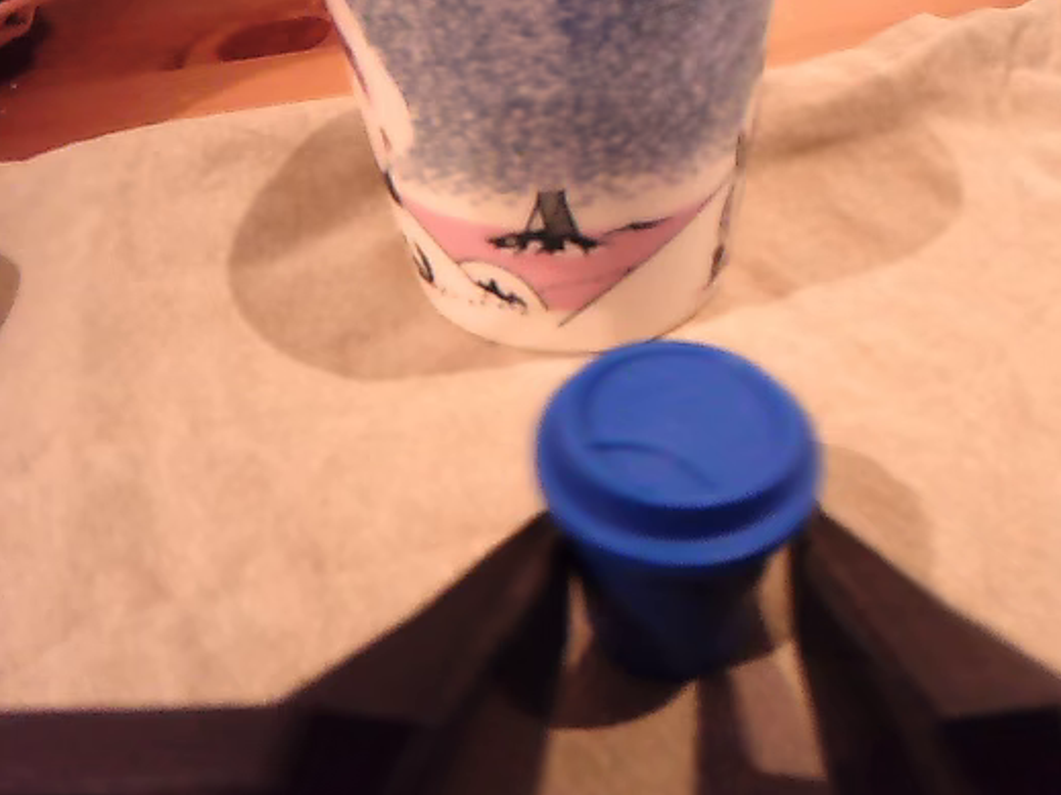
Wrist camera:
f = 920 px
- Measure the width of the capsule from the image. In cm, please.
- About 3.1 cm.
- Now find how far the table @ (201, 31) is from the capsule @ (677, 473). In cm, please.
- About 26.5 cm.
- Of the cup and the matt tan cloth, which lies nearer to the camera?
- The cup.
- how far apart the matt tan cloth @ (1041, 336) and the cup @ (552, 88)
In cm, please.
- About 11.0 cm.
